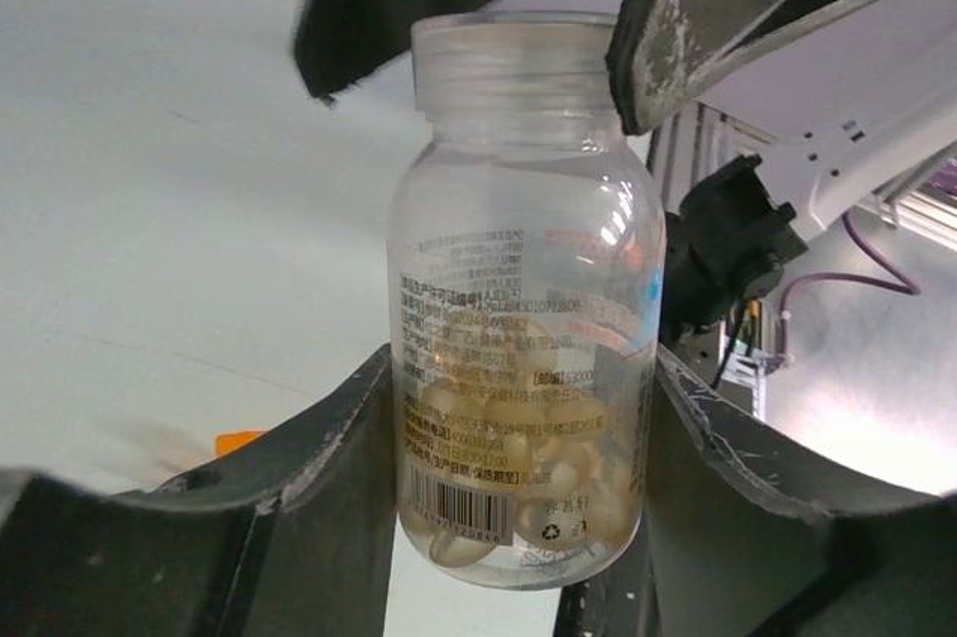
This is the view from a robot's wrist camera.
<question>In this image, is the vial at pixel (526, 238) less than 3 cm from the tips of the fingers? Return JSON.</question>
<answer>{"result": false}</answer>
